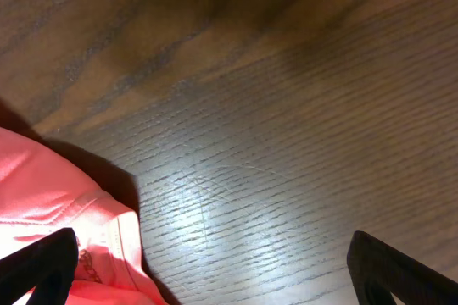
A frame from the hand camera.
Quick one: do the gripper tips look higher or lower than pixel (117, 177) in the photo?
lower
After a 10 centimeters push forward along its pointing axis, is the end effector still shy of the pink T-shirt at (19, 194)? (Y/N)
N
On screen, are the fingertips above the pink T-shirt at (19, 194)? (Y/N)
N
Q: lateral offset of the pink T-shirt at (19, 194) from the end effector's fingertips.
left by 9.8 centimeters
